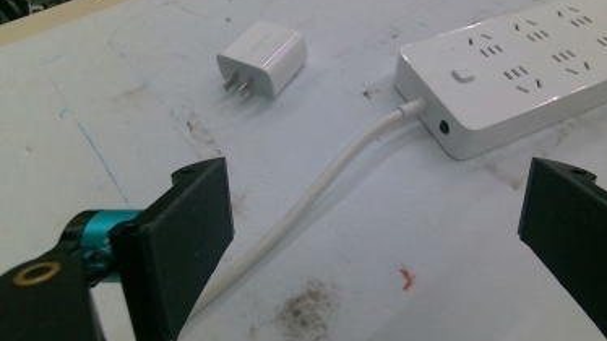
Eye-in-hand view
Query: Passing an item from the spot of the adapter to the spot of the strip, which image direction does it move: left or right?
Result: Right.
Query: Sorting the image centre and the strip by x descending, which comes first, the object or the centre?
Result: The object.
